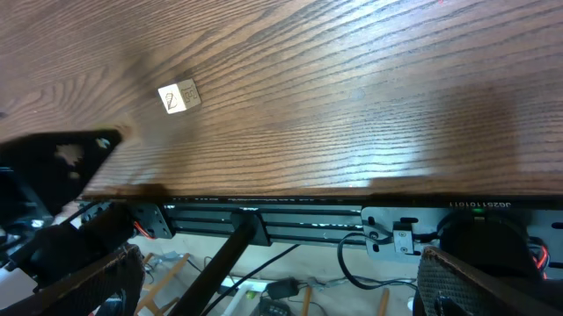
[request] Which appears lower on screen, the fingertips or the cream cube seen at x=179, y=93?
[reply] The fingertips are lower in the photo.
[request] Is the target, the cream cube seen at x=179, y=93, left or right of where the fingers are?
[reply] Easy: left.
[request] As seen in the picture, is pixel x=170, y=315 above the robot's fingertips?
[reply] No.
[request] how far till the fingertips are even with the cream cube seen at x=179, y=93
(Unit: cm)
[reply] About 24.5 cm along the axis.
